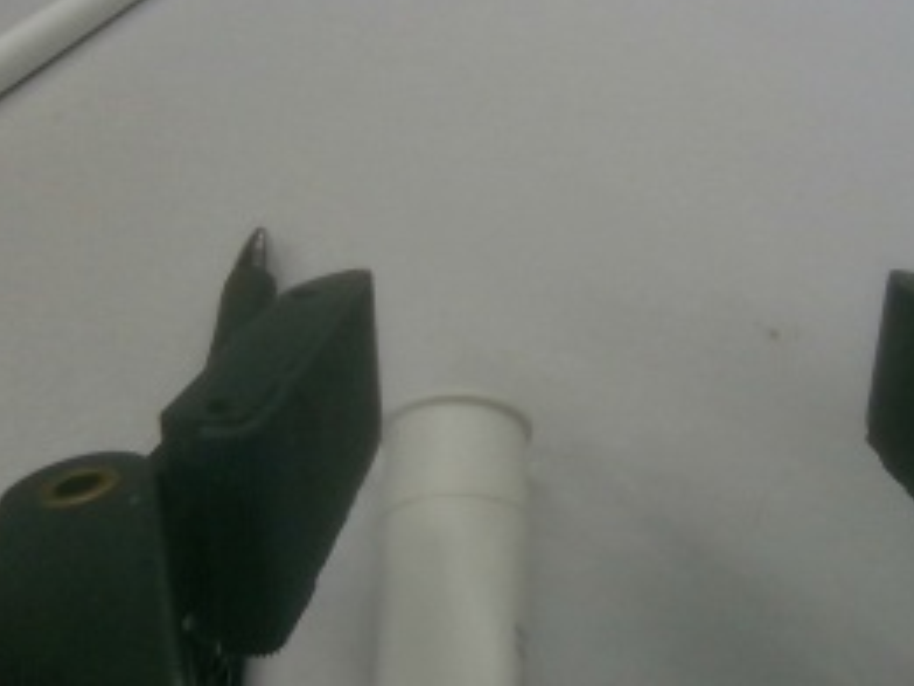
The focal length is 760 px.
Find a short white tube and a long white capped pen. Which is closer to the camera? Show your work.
Short white tube: at (453, 544), depth ≈ 11.0 cm
Long white capped pen: at (8, 57), depth ≈ 22.6 cm
Depths: 11.0 < 22.6
Closer to the camera: short white tube
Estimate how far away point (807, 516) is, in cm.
13.7
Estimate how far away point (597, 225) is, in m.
0.187
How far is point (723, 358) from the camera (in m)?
0.160
